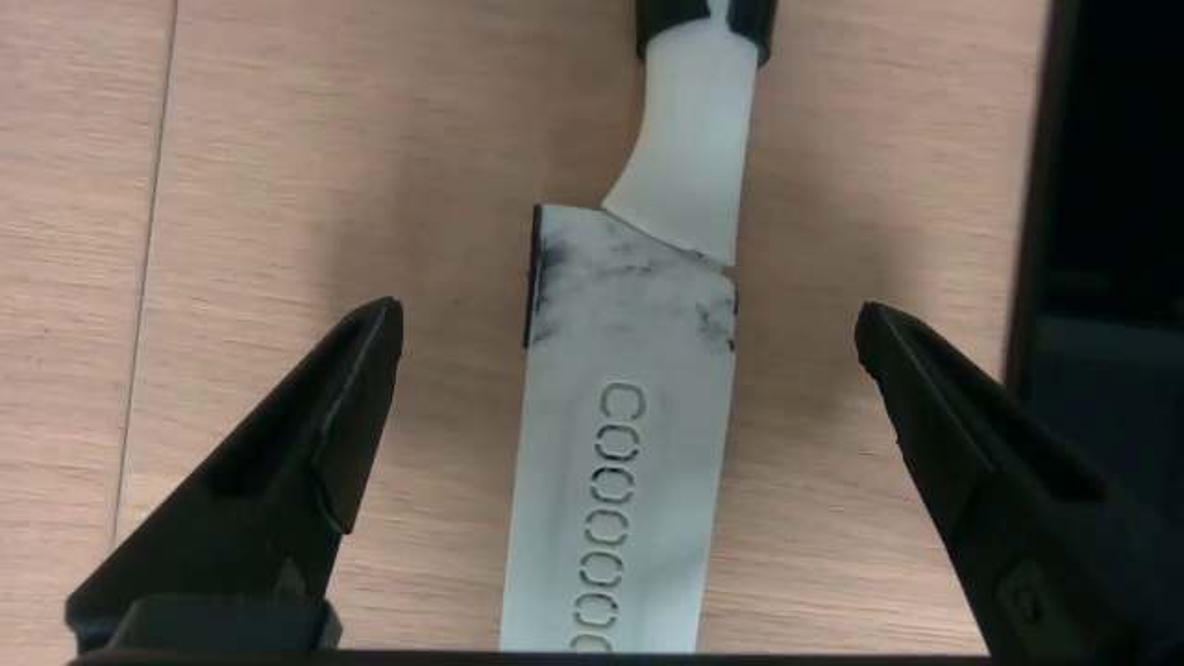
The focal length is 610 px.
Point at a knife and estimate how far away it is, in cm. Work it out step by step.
Position in the image: (635, 302)
Edges: (527, 312), (733, 335)
Size in pixels = √((733 - 527)² + (335 - 312)²) = 207 px
True size ≈ 4.4 cm
Distance = focal length × true size / size in pixels = 610 × 4.4 / 207 = 13.0 cm
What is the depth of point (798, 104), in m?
0.151
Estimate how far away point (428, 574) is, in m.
0.147
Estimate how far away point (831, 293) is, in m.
0.150
